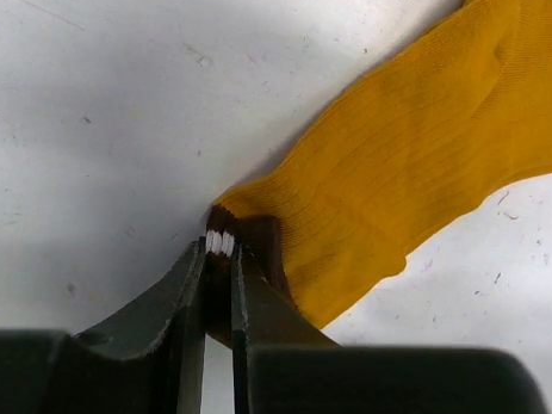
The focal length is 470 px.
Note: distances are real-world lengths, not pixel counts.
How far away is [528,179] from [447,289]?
0.068 m

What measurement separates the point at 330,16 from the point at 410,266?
0.397 feet

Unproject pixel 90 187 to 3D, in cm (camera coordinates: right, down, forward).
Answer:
(-5.2, -0.5, 12.6)

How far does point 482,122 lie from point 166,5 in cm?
13.9

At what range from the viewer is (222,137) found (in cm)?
14.2

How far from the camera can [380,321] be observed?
0.222m

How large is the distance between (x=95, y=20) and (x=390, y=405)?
0.111 meters

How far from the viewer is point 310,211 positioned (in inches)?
6.30

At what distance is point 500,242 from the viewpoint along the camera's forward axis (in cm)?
25.0

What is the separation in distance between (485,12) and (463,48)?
0.013 metres

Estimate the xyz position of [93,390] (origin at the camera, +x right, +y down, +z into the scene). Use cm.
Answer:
(-1.4, 1.4, 3.4)

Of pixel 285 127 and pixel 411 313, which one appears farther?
pixel 411 313

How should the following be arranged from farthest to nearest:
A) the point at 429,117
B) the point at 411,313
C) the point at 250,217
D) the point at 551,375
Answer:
the point at 551,375 > the point at 411,313 > the point at 429,117 > the point at 250,217

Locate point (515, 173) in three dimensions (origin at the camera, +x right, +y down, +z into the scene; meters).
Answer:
(0.111, -0.016, 0.225)

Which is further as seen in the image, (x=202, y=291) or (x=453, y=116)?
(x=453, y=116)

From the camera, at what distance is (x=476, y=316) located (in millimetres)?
267

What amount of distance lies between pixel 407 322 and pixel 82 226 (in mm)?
167

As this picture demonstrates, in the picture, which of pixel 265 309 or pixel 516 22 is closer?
pixel 265 309

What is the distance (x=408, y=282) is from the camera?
0.221m

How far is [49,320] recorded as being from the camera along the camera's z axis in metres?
0.135

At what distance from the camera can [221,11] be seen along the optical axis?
0.127 meters

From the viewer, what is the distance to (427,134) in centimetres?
17.9

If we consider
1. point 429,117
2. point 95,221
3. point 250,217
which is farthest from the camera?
point 429,117
